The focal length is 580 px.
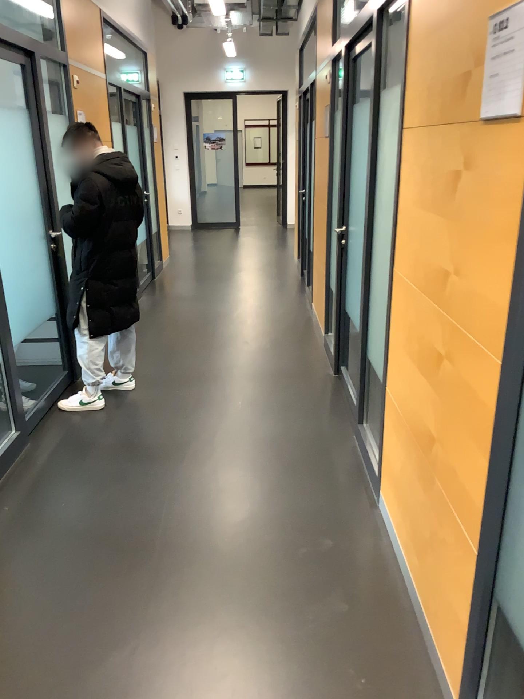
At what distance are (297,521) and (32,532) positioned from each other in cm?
112

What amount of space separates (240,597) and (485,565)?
1.00m

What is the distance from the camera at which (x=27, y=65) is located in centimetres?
333

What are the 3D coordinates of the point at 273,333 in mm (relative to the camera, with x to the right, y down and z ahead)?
(103, -74, 4949)

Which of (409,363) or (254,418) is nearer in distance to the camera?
(409,363)

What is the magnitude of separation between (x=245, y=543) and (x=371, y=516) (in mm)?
559

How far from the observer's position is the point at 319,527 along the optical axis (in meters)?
2.45

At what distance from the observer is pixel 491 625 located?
56.9 inches

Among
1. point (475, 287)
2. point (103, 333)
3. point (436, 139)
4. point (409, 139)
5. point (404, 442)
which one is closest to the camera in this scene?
point (475, 287)

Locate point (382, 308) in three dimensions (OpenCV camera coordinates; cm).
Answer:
(50, -14, 239)

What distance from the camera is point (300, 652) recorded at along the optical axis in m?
1.84

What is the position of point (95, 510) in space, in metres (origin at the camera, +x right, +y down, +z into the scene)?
(-0.73, 0.75, 2.57)

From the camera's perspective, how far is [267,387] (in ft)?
12.6

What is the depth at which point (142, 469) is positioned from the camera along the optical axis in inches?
114

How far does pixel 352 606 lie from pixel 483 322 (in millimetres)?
1204

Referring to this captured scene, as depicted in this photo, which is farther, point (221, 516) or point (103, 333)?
point (103, 333)

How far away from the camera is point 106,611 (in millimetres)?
2010

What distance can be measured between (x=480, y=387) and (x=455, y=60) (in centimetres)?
83

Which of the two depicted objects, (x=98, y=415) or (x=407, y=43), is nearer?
(x=407, y=43)

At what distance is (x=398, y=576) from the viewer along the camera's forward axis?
214 cm

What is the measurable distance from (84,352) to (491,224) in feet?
9.96

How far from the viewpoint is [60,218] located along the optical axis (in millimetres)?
3434

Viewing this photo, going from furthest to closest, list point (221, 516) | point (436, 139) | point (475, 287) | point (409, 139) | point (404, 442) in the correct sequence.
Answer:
1. point (221, 516)
2. point (404, 442)
3. point (409, 139)
4. point (436, 139)
5. point (475, 287)
